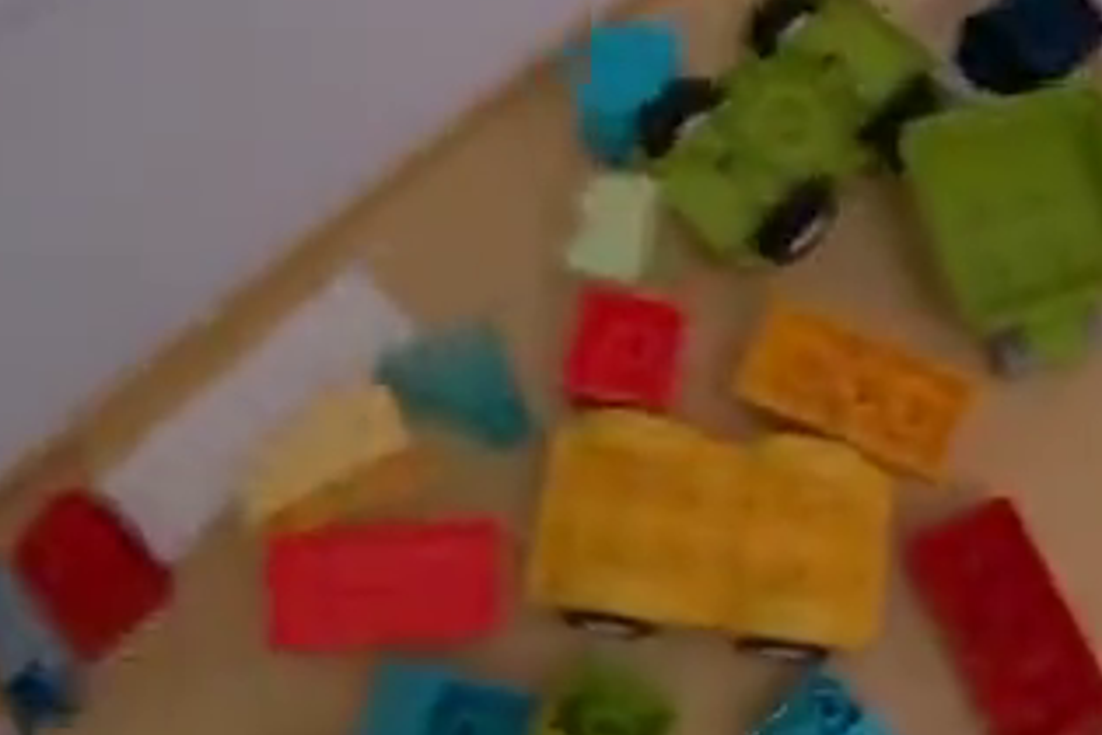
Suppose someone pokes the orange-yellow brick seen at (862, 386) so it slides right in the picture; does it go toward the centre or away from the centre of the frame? away from the centre
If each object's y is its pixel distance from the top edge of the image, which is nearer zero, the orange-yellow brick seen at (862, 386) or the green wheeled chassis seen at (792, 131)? the green wheeled chassis
